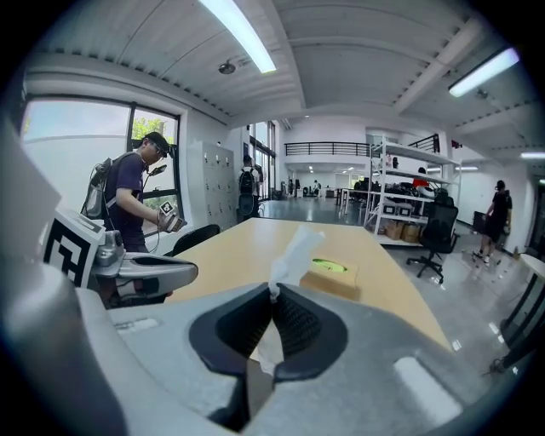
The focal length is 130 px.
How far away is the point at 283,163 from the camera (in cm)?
479.2

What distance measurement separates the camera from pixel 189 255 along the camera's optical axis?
51.6 centimetres

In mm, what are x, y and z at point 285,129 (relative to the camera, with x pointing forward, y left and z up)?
(4385, -411, 3417)

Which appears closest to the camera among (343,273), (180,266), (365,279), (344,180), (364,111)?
(180,266)

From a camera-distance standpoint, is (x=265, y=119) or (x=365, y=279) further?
(x=265, y=119)

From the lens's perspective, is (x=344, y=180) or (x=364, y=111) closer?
(x=364, y=111)

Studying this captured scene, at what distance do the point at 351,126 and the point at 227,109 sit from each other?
4071 mm

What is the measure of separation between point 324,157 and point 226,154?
3.511 metres

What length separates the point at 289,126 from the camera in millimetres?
4280

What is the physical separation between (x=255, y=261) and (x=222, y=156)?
2.232 m

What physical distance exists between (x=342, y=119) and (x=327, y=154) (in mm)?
1440

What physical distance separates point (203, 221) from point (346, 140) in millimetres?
4995

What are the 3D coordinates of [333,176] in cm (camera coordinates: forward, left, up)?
(443.8, -217.3, 155.8)

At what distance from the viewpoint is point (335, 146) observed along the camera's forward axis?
400.6 centimetres

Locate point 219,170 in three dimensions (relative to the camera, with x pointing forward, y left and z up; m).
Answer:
(2.088, 0.980, 0.841)

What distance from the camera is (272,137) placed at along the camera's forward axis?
4619 millimetres

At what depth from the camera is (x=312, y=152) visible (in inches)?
171.32

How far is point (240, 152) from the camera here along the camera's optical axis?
321.9 centimetres

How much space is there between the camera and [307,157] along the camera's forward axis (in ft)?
14.576

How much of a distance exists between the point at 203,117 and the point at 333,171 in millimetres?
4299

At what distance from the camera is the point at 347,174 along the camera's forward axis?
4242 millimetres

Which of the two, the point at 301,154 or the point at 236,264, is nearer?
the point at 236,264

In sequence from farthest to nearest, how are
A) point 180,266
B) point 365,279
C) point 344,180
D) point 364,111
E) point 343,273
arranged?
point 344,180, point 364,111, point 365,279, point 343,273, point 180,266
